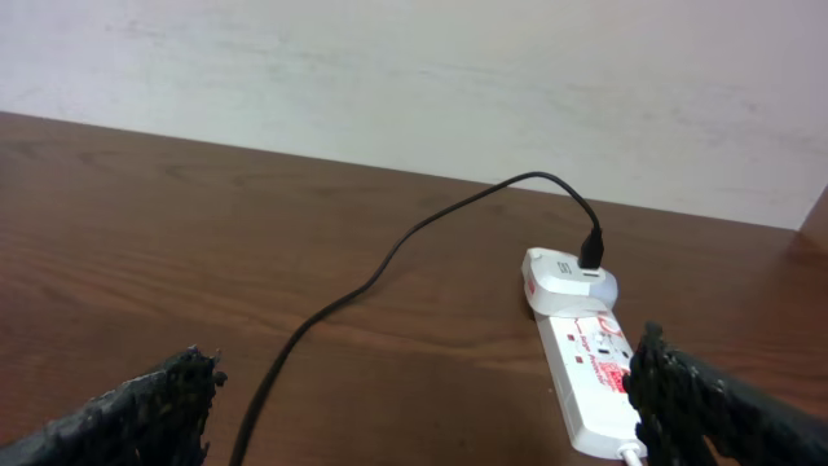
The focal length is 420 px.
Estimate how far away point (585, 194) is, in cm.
61.9
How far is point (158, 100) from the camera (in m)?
0.596
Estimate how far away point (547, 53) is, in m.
0.527
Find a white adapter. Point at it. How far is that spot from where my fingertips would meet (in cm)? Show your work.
Where the fingertips would meet: pixel (409, 385), depth ≈ 9.5 cm
White adapter: pixel (571, 291), depth ≈ 32.5 cm
Forward = object depth - fingertip depth = 32.5 - 9.5 = 23.0 cm
Right of the fingertips ≈ 12.5 cm
Down from the fingertips ≈ 1.2 cm
Distance = √(forward² + right² + down²) = √(23.0² + 12.5² + 1.2²) = 26.2 cm
